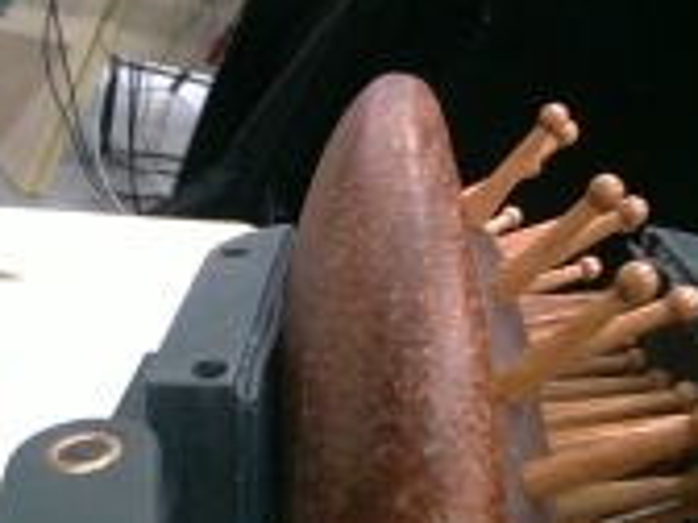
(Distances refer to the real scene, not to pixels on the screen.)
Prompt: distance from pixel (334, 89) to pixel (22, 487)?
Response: 148.9 cm

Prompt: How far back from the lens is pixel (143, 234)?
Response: 60.7 cm

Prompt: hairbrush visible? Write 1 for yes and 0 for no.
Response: 1

